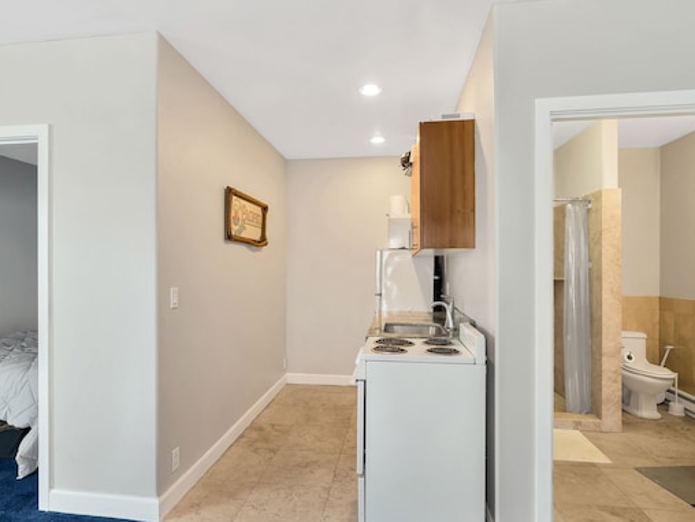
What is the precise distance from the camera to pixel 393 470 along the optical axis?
1983 millimetres

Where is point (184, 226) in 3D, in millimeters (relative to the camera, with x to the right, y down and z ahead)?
(-963, -199, 2429)

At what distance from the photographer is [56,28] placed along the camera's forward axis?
212 cm

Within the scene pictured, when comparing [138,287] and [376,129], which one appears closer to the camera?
[138,287]

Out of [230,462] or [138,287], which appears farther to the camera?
[230,462]

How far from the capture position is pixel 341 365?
4659 mm

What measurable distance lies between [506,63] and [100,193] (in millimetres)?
2133

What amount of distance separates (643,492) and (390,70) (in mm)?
2929

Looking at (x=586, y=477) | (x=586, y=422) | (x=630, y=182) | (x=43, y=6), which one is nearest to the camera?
(x=43, y=6)

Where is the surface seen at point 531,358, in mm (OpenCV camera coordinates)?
(840, 445, 1897)

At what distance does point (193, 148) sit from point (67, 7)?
0.86 m

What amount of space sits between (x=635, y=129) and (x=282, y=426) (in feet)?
13.1

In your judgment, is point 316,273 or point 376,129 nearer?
point 376,129

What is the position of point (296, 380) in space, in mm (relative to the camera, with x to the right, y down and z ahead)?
(-586, 1359, 4688)

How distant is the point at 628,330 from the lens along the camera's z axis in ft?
13.6

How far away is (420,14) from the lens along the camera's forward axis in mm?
2026

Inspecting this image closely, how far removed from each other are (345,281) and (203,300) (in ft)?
7.19

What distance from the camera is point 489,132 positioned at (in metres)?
2.04

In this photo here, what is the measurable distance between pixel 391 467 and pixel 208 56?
96.5 inches

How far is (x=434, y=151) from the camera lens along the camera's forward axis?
2.34 meters

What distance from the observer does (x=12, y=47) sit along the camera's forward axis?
226 cm

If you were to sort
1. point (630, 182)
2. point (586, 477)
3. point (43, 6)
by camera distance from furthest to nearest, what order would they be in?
point (630, 182)
point (586, 477)
point (43, 6)

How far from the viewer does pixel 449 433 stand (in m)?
1.96
